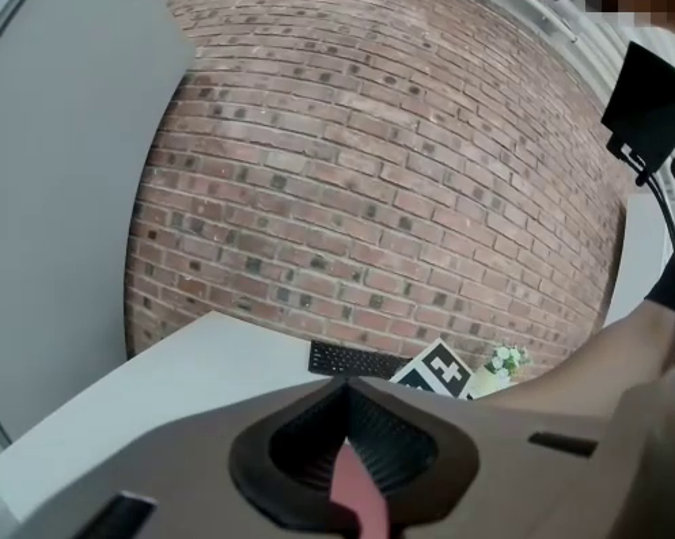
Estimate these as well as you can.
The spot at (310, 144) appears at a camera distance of 19.9 inches.
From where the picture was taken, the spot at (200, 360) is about 13.3 inches away.
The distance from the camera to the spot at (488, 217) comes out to 21.6 inches.
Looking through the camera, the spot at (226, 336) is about 17.8 inches away.
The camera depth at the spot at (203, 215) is 20.4 inches.
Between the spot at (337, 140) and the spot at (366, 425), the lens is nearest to the spot at (366, 425).
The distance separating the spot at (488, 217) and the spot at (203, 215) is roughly 33.8 inches.
